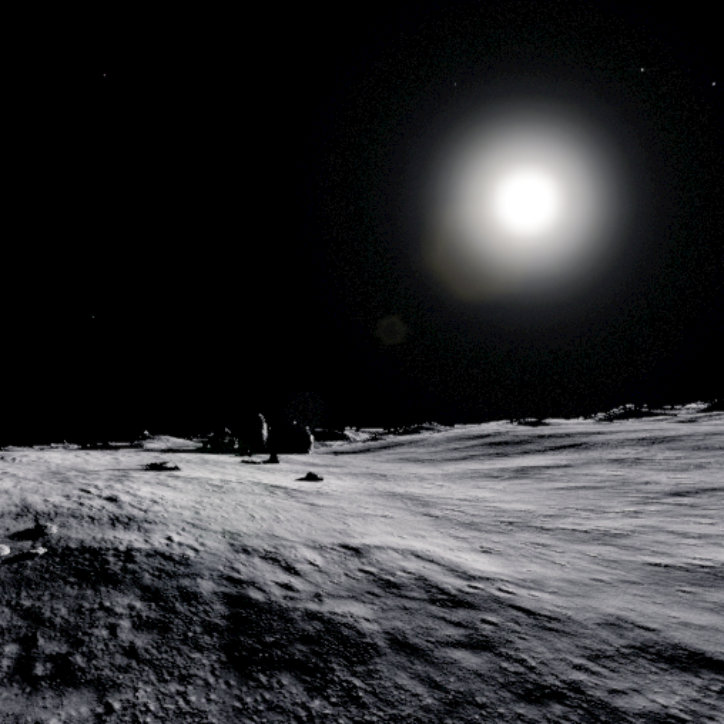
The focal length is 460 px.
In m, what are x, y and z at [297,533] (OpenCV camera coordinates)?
(-2.78, 7.45, 19.30)

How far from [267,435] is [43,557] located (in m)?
63.4

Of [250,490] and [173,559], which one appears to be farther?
[250,490]

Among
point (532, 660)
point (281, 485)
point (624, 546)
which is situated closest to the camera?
point (532, 660)

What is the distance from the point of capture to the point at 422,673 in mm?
10238

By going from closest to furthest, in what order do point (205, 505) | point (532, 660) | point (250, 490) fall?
point (532, 660), point (205, 505), point (250, 490)

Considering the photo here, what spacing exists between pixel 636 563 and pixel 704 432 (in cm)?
6696

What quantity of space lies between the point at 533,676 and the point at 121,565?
1239 centimetres

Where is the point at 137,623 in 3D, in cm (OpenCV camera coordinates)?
(-576, 677, 1150)

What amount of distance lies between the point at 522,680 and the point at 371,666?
333 cm

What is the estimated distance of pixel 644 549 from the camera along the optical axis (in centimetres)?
1897

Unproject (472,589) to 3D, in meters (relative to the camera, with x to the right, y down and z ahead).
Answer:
(3.56, 7.44, 14.69)

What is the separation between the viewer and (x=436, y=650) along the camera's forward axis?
36.4ft

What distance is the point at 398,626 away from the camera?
12.2m

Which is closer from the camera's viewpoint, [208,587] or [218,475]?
[208,587]

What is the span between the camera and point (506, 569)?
16.8m

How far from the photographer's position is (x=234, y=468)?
46309 millimetres

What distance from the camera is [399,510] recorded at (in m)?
26.3

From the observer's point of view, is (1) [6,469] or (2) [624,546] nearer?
(2) [624,546]

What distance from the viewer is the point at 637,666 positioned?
10569mm

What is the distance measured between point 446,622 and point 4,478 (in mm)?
24917

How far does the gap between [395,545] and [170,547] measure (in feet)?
28.6

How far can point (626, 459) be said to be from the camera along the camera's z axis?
173 feet
